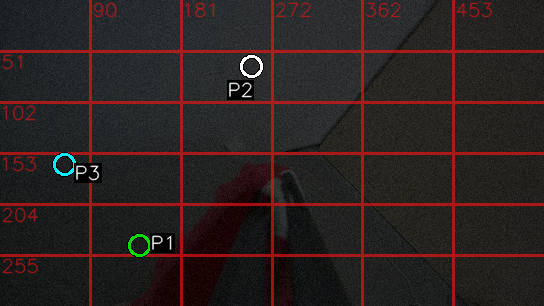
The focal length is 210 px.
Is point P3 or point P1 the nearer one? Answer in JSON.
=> {"result": "point P1"}
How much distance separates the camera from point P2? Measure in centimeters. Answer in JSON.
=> {"result_cm": 57.8}
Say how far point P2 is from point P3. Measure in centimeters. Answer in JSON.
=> {"result_cm": 49.7}
